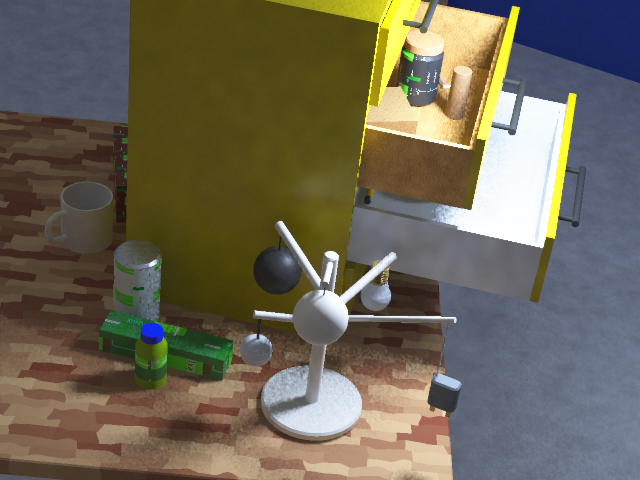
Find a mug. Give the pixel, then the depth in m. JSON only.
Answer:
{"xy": [84, 218], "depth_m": 1.970}

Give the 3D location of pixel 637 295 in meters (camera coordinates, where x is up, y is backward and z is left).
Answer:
(-0.155, -3.629, -0.885)

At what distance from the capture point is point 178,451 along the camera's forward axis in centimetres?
169.6

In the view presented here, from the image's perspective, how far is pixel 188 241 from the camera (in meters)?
1.859

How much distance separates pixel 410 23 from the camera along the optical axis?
1754 millimetres

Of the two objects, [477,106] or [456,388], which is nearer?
[456,388]

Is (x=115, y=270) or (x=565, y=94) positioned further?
(x=565, y=94)

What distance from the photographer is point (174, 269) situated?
6.215 ft

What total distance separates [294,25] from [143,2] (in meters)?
0.198

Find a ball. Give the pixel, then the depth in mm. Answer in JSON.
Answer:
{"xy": [277, 270], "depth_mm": 1752}

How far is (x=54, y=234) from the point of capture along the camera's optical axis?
2041 mm

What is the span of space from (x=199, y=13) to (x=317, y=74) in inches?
6.60

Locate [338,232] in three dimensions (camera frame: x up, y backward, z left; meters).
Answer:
(0.010, -1.789, -0.025)

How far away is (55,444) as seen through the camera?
1683 millimetres

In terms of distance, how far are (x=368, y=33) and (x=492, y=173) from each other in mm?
515

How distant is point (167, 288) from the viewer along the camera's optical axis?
191.8 cm

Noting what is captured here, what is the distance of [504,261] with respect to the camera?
5.825ft

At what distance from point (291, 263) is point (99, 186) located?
418 millimetres

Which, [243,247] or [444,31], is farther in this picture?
[444,31]
